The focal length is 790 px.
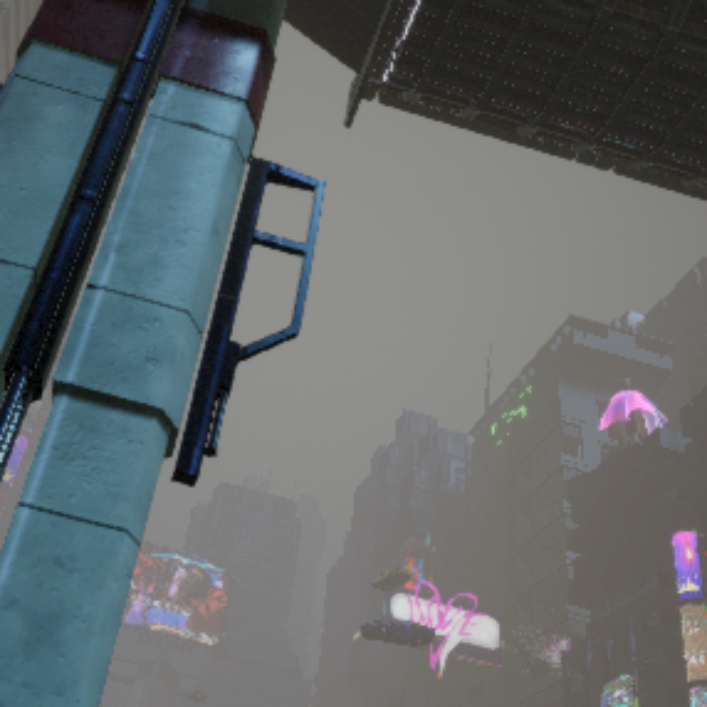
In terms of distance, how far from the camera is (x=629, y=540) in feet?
218

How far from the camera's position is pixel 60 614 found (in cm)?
413

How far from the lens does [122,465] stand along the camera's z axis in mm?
4889

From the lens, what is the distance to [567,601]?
80.6 metres

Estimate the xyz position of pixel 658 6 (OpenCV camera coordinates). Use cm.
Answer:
(532, -606, 1789)

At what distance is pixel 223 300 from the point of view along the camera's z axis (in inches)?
253

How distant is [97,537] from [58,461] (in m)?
0.59

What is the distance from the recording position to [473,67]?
18.1 metres

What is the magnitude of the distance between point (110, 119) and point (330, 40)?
46.6ft

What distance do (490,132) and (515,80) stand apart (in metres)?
3.22

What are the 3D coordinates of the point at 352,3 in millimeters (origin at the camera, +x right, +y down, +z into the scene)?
(-307, -7146, 19204)

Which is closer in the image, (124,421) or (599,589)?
(124,421)

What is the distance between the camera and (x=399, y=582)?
6718 cm

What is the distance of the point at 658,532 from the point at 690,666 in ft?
36.1

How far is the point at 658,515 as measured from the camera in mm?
64200

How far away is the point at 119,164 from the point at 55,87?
105 cm

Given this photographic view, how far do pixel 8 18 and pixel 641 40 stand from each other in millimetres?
62866

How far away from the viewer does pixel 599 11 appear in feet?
57.2

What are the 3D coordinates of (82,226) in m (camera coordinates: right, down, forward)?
(-1.99, -0.90, 5.82)
